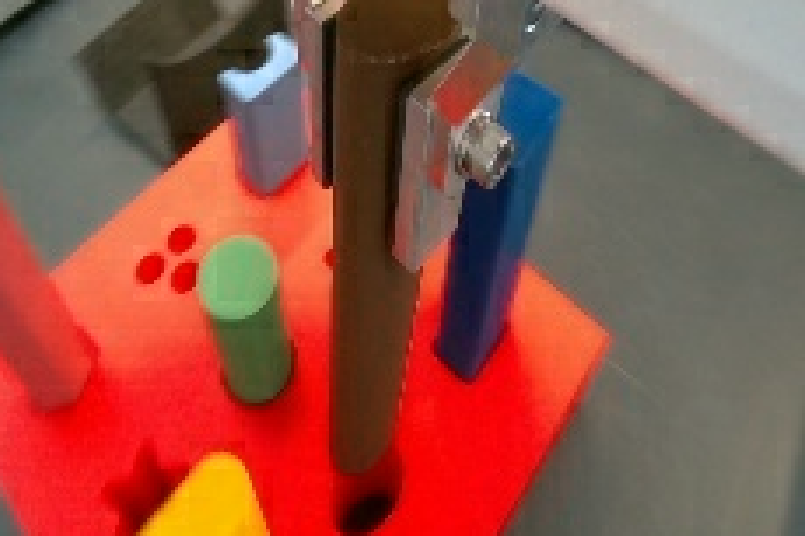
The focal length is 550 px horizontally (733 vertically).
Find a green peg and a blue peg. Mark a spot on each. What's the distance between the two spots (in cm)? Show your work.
Green peg: pixel (243, 320), depth ≈ 21.1 cm
Blue peg: pixel (488, 246), depth ≈ 19.8 cm
Offset in the image plane ≈ 9.3 cm
Depth offset = 21.1 − 19.8 = 1.3 cm
Total distance = √(offset in the image plane² + depth offset²) = √(9.3² + 1.3²) = 9.4 cm
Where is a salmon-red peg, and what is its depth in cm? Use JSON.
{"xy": [1, 268], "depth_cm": 20.0}
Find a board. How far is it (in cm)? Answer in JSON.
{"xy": [502, 450], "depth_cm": 23.7}
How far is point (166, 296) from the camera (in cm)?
27.8
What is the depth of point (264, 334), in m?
0.223
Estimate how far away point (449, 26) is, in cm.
11.8
